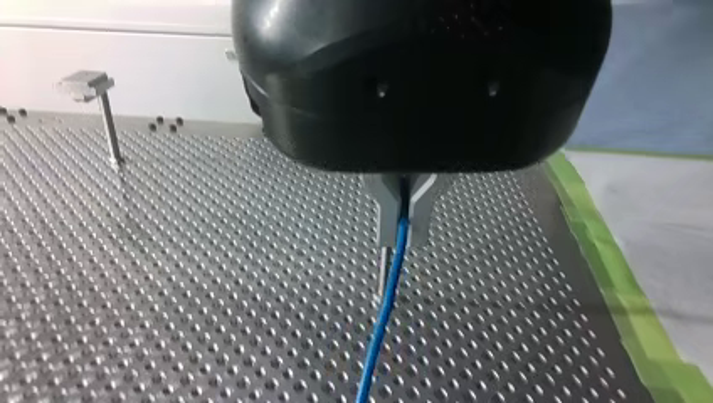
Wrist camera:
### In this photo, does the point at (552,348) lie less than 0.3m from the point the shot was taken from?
no

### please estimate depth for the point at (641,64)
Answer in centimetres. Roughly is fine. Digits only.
98

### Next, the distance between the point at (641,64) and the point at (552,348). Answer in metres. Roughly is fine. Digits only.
0.80

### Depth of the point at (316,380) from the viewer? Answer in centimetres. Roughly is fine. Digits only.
37

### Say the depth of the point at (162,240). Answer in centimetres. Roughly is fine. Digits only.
51

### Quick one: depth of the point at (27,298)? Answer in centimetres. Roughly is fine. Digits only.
43

